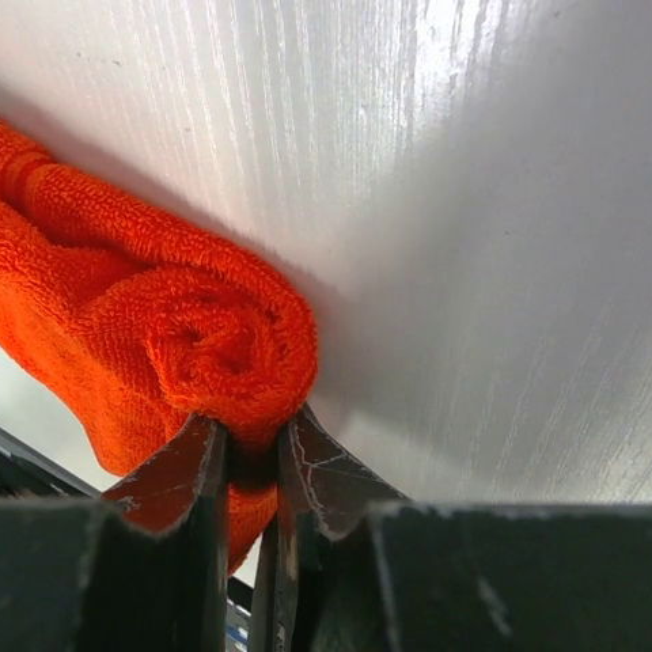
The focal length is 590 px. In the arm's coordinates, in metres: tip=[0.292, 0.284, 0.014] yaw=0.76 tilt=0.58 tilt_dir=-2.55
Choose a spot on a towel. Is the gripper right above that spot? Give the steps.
Towel: pixel (146, 318)
Where the gripper would land: (276, 366)
Gap right in the image ≈ -0.022 m
Gap up in the image ≈ 0.025 m
Image right, in the arm's axes = (cos(yaw), sin(yaw)) = (cos(0.76), sin(0.76)) = (0.725, 0.689)
Image up, in the arm's axes = (-sin(yaw), cos(yaw)) = (-0.689, 0.725)
Move = gap right × image right + gap up × image up = -0.022 × (0.725, 0.689) + 0.025 × (-0.689, 0.725) = (-0.033, 0.003) m
New position = tip + move = (0.292, 0.284) + (-0.033, 0.003) = (0.259, 0.287) m
Length of the move = √((-0.033)² + 0.003²) = 0.033 m
Lined up (within 0.02 m)? 0.033 ≥ 0.02, so no
